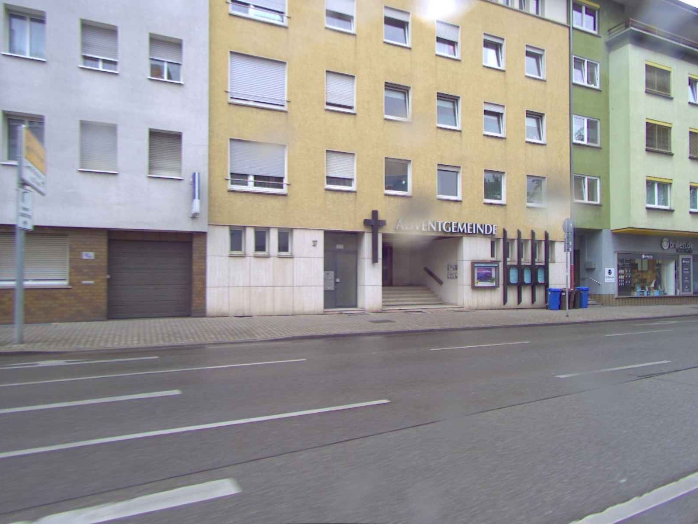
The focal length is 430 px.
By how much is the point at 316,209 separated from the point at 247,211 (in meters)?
2.57

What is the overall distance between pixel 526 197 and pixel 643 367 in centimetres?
1765

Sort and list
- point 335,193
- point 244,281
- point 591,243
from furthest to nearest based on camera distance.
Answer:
point 591,243 → point 335,193 → point 244,281

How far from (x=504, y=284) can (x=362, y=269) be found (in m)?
7.13

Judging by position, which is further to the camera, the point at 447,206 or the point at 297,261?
the point at 447,206

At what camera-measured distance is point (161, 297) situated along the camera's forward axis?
13902mm

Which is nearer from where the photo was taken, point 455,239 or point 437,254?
point 455,239

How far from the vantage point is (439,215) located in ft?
59.5

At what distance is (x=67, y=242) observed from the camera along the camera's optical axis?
1254 centimetres

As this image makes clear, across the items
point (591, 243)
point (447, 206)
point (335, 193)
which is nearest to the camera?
point (335, 193)

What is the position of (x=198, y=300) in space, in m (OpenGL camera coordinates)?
(-5.02, -1.24, -14.12)

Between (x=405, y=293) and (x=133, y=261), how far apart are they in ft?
37.9

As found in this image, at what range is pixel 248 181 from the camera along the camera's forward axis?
15.0 metres

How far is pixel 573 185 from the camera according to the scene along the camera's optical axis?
24011 mm

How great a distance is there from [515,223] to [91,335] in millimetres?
17295

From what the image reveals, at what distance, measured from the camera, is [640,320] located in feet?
48.9

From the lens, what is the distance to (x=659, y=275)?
25185 millimetres

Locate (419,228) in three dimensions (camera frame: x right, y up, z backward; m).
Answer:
(2.86, 1.31, -17.75)

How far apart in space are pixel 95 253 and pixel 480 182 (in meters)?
15.2

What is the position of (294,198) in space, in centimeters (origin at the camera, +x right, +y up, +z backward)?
(-197, 220, -1552)

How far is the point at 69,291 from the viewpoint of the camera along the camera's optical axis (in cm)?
1256

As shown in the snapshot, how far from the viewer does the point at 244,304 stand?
14.7m

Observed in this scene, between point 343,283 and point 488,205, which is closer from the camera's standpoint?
point 343,283
